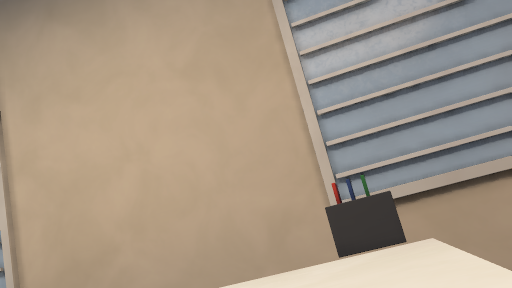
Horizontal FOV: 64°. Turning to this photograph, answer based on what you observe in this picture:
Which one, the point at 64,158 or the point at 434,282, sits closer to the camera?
the point at 434,282

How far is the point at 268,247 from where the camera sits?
1.933 meters

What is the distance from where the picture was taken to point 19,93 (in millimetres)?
2470

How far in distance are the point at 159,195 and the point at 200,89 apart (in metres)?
0.588

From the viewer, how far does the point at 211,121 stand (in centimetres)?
211.1

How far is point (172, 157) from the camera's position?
2137 millimetres

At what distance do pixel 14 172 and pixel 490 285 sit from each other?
2576mm

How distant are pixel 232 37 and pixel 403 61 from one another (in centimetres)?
86.0

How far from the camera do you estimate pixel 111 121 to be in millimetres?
2269

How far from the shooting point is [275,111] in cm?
202.9

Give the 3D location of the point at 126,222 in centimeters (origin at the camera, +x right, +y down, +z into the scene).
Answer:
(-67.4, 40.9, 214.8)

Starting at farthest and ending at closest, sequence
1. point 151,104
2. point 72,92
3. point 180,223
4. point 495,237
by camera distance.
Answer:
point 72,92
point 151,104
point 180,223
point 495,237

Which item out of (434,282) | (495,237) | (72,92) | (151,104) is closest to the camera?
(434,282)

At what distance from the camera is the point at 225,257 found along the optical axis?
6.497 ft

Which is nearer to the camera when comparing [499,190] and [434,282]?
[434,282]

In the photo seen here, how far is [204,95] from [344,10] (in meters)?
0.813

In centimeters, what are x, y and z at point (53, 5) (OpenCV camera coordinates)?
(-123.1, -84.2, 250.8)

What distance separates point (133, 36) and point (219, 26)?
0.513 meters

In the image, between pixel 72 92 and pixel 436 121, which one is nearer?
pixel 436 121

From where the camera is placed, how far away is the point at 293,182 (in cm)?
195.1

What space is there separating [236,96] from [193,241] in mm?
754

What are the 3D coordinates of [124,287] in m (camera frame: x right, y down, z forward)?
(-0.667, 0.728, 2.094)

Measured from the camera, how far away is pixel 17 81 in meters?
2.489
